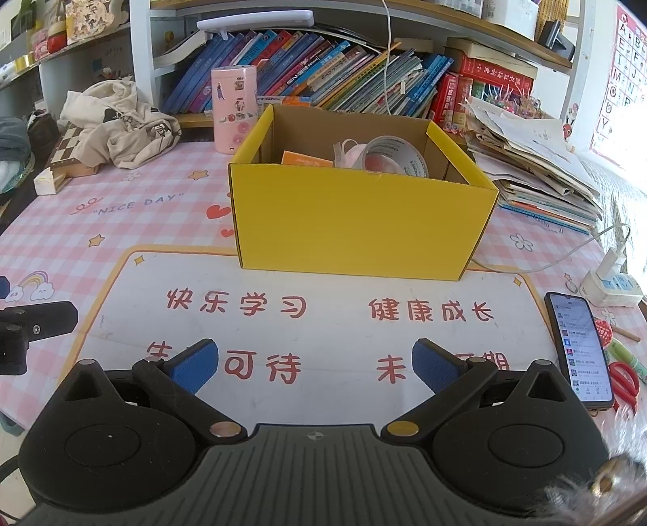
Out of point (552,390) and point (270,18), which one is the farther away?

point (270,18)

Out of point (180,370) and point (86,329), which one is the farther away?

point (86,329)

Out of point (176,132) and point (79,294), which one is the farther away?

point (176,132)

Please determine how far apart point (86,329) and point (79,294) are. Measure in millimetres.

58

Measure the straight-line distance from point (513,86) to point (552,390). Measure in millimetres.

771

How far from the camera would you say point (513,86) is? Measure in millimetres.

507

Quick check: how far is point (176,132) from point (270,18)? Measure in millimetres.

300

